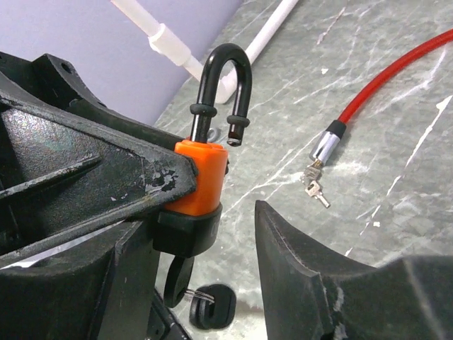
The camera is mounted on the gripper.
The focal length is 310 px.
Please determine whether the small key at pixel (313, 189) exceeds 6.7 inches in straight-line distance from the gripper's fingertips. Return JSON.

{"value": true}

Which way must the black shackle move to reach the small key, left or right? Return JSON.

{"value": "right"}

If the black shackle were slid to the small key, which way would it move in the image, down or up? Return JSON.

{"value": "down"}

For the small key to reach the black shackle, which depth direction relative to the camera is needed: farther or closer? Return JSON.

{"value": "closer"}

